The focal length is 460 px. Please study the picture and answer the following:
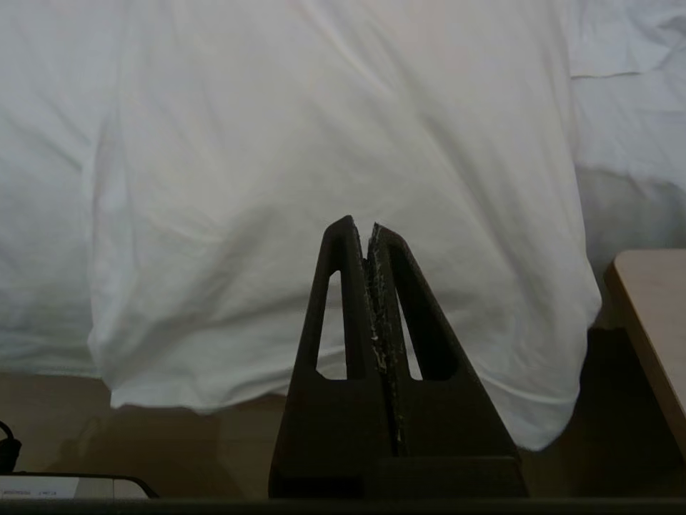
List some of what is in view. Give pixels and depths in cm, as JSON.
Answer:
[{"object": "bedside table", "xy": [674, 344], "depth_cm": 32.6}]

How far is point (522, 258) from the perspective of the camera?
1.061 ft

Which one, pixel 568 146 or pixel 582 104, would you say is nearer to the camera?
pixel 568 146

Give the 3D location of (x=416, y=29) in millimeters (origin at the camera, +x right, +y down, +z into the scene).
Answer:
(50, -154, 314)

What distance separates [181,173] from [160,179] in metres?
0.016

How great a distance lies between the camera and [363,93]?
30.0cm

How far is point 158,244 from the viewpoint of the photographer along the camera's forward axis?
31.3 centimetres

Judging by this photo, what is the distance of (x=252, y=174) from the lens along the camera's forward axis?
303mm

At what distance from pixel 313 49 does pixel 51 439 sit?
2.539 feet

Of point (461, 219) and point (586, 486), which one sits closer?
point (461, 219)

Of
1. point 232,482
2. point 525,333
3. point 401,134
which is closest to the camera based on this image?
point 401,134

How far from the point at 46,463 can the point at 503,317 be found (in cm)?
76.4

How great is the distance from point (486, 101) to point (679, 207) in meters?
0.216

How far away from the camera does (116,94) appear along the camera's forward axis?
1.109ft

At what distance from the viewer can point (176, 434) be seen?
2.485 ft

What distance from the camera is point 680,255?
377mm

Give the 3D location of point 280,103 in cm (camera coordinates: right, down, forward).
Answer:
(-4.1, -10.2, 30.6)

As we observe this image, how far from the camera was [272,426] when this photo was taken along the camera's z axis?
76.9cm
